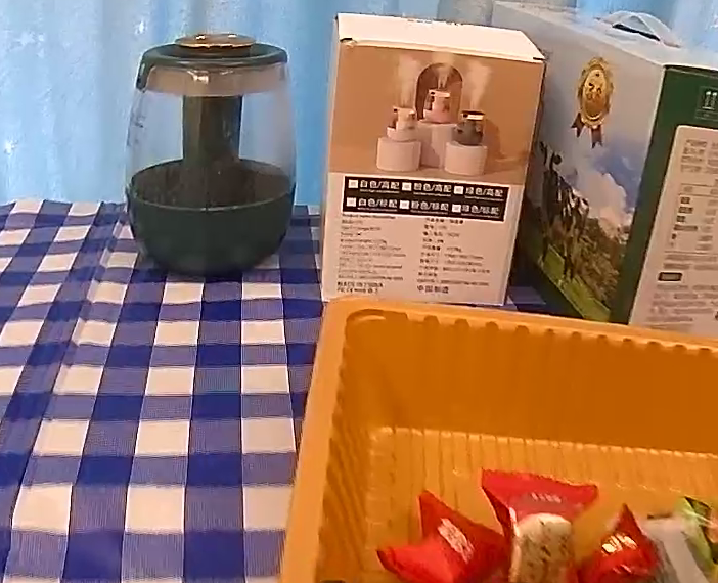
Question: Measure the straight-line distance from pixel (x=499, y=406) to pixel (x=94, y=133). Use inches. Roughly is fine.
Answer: 25

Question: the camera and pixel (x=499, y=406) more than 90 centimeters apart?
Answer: no

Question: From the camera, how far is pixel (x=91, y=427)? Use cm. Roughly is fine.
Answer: 39

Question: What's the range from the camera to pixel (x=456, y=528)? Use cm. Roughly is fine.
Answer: 31

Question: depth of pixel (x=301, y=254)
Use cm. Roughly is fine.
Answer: 60

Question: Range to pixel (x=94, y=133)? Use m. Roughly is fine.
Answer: 0.84

